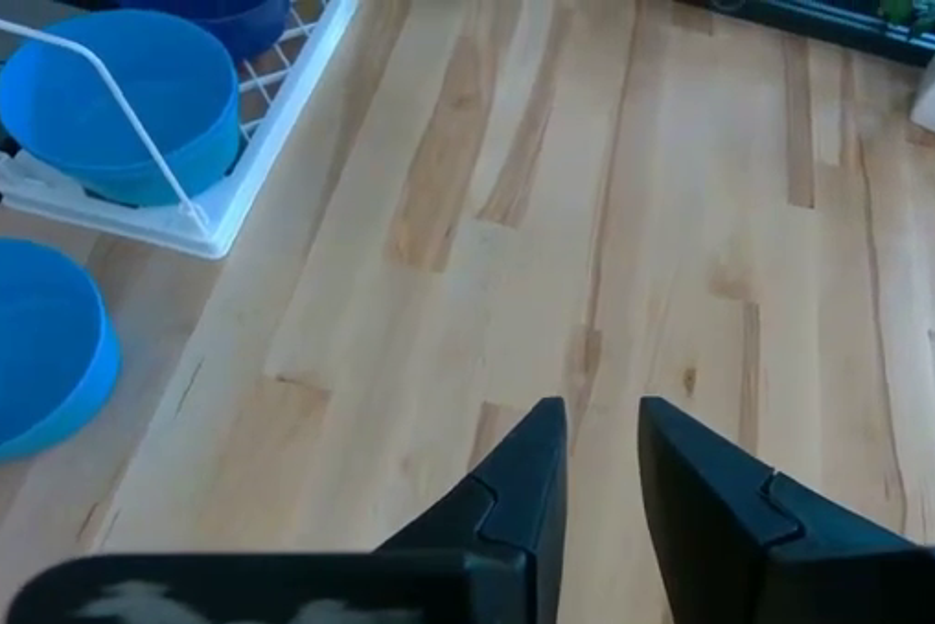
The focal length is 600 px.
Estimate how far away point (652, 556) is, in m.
0.341
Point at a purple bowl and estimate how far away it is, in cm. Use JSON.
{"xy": [256, 34], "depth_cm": 40.1}
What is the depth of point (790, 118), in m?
0.507
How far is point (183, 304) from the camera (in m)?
0.357
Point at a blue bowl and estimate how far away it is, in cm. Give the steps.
Pixel: (43, 334)
Edges: (46, 247), (46, 446)
Apparent size = 446 - 247 = 199 px
Real size ≈ 10.3 cm
Depth = focal length · real size / apparent size = 600 · 10.3 / 199 = 31.1 cm
